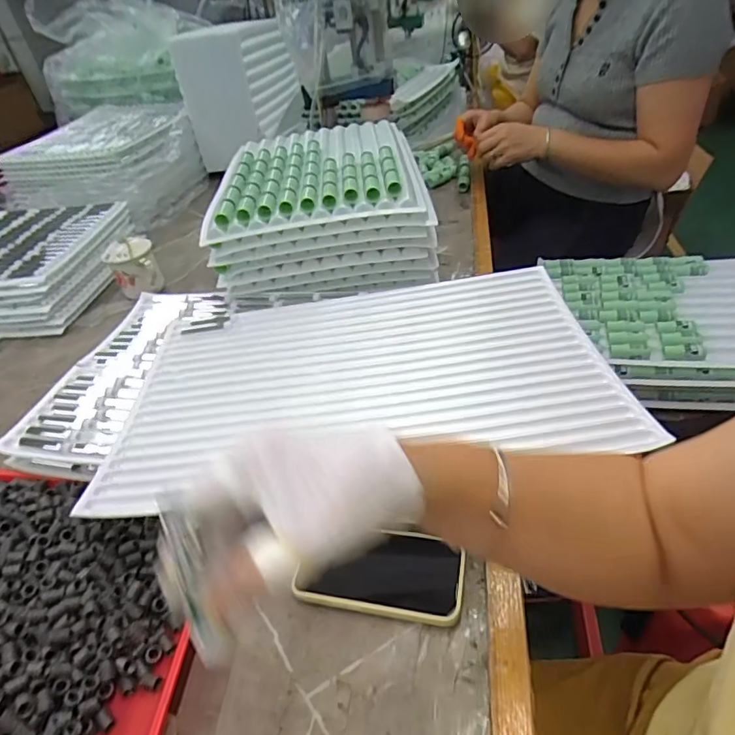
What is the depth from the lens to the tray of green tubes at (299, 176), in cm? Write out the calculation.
Opposite edges: (209, 204), (417, 170)
Actual span parallel to the image plane ~ 34.2 cm
Span in the image = sqrt((417 - 209)**2 + (204 - 170)**2) = 211 px
Focal length ~ 500 px
Depth = focal length * actual span / span in the image = 500 * 34.2 / 211 = 81.0 cm
